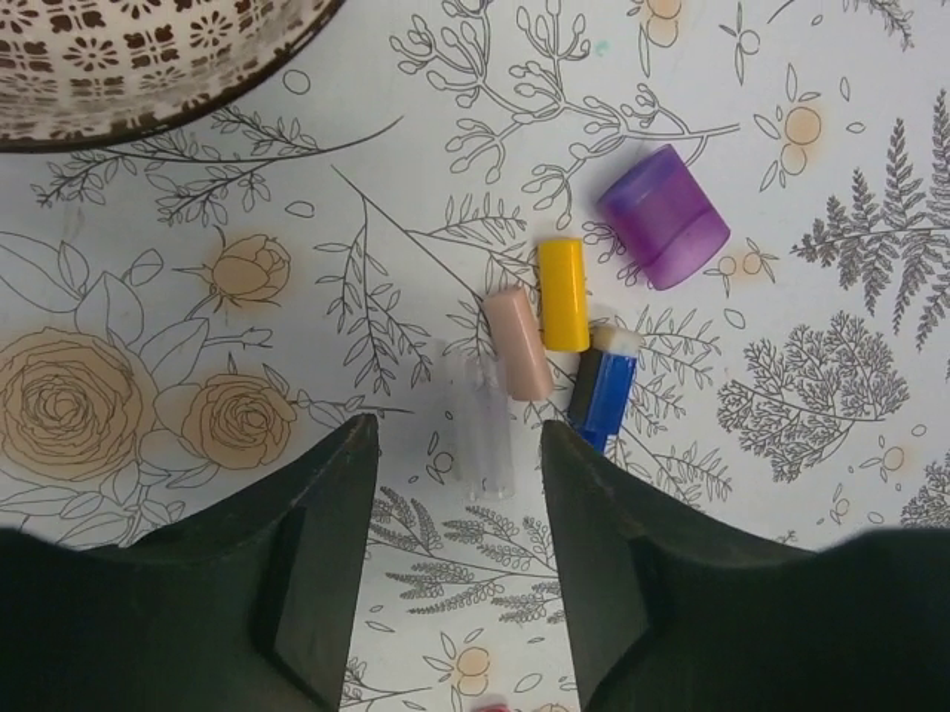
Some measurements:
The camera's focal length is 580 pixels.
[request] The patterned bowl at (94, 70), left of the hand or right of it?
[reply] Left.
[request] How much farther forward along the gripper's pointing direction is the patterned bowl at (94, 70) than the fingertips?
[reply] Roughly 4.6 centimetres.
